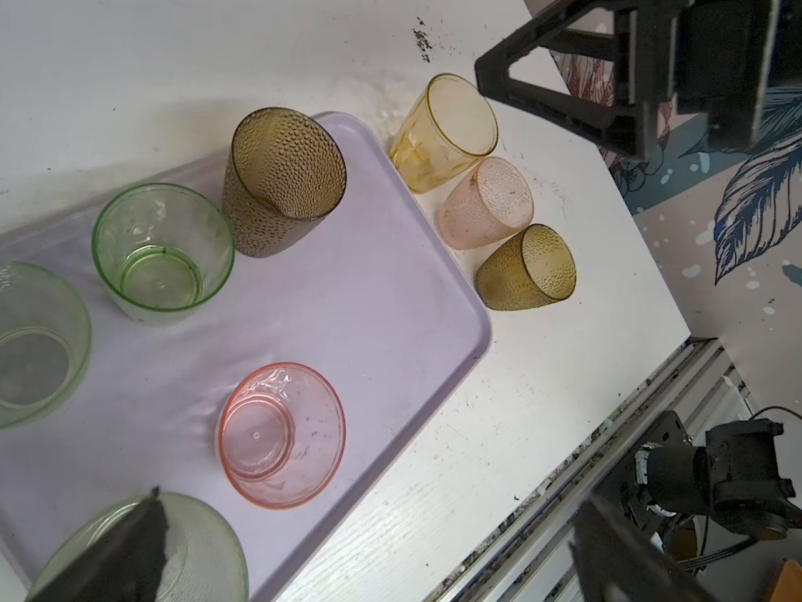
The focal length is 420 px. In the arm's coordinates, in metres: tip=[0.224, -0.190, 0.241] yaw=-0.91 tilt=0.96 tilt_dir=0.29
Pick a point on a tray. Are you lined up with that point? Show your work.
Tray: at (361, 305)
Spot straight below the gripper: (205, 487)
Error right in the picture ≈ 0.113 m
Error up in the picture ≈ 0.136 m
Picture right, in the arm's axes = (cos(yaw), sin(yaw)) = (cos(-0.91), sin(-0.91)) = (0.614, -0.790)
Picture up, in the arm's axes = (-sin(yaw), cos(yaw)) = (0.790, 0.614)
Move = error right * picture right + error up * picture up = 0.113 * (0.614, -0.790) + 0.136 * (0.790, 0.614) = (0.177, -0.006) m
Goal = tip + move = (0.224, -0.190) + (0.177, -0.006) = (0.401, -0.196) m
Length of the move = sqrt(0.177^2 + (-0.006)^2) = 0.177 m
Lined up (within 0.02 m)? 0.177 >= 0.02, so no
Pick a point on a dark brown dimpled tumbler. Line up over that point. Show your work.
Dark brown dimpled tumbler: at (286, 169)
Spot straight below the gripper: (205, 487)
Error right in the picture ≈ 0.025 m
Error up in the picture ≈ 0.213 m
Picture right, in the arm's axes = (cos(yaw), sin(yaw)) = (cos(-0.91), sin(-0.91)) = (0.614, -0.790)
Picture up, in the arm's axes = (-sin(yaw), cos(yaw)) = (0.790, 0.614)
Move = error right * picture right + error up * picture up = 0.025 * (0.614, -0.790) + 0.213 * (0.790, 0.614) = (0.184, 0.111) m
Goal = tip + move = (0.224, -0.190) + (0.184, 0.111) = (0.408, -0.079) m
Length of the move = sqrt(0.184^2 + 0.111^2) = 0.215 m
Lined up already (within 0.02 m)? 0.215 >= 0.02, so no
